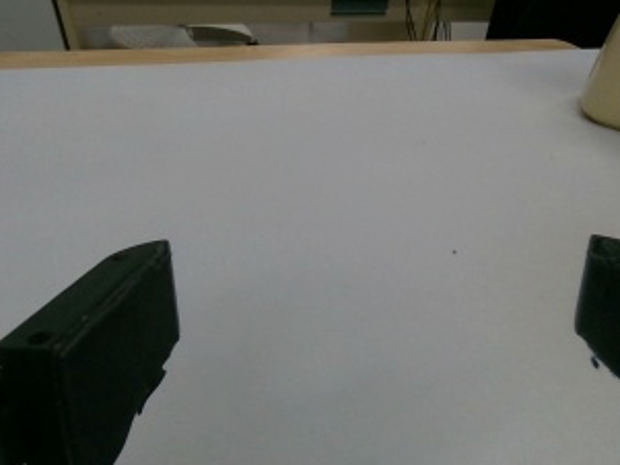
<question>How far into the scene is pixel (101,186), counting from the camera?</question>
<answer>I'd say 270 millimetres.</answer>
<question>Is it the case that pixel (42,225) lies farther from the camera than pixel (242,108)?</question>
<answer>nope</answer>
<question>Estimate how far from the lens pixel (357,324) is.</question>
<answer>Somewhere near 208 millimetres.</answer>
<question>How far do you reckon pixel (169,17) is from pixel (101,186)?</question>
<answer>Approximately 1271 millimetres.</answer>
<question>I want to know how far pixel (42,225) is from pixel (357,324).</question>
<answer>My estimate is 173 millimetres.</answer>
